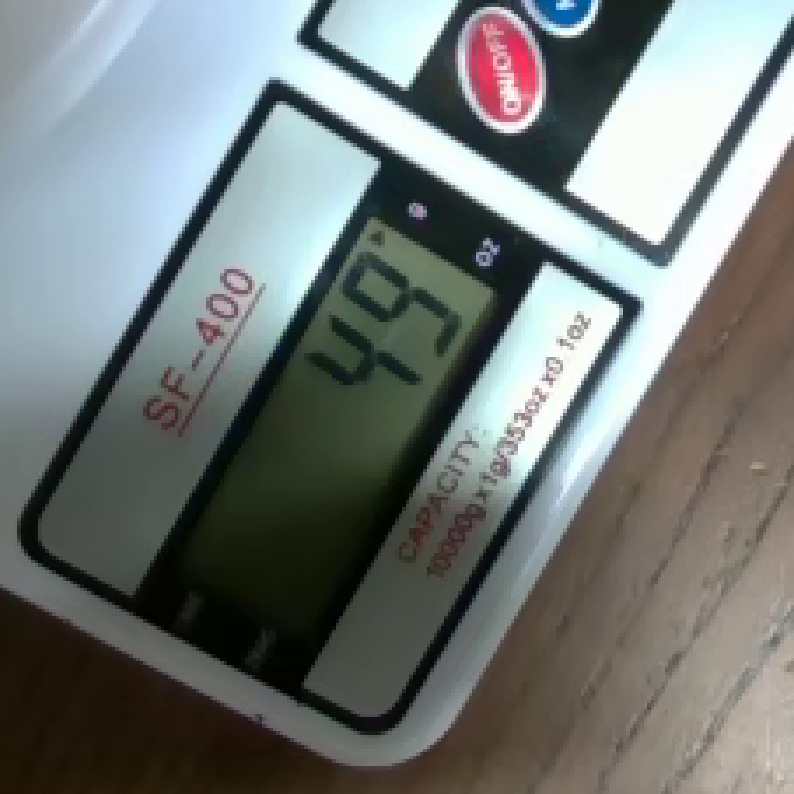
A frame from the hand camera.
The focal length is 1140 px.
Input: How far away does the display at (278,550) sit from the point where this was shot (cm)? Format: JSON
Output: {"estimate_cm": 14.9}
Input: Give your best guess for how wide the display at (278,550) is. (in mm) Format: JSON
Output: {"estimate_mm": 20}
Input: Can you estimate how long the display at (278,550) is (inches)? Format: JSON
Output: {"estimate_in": 2.1}
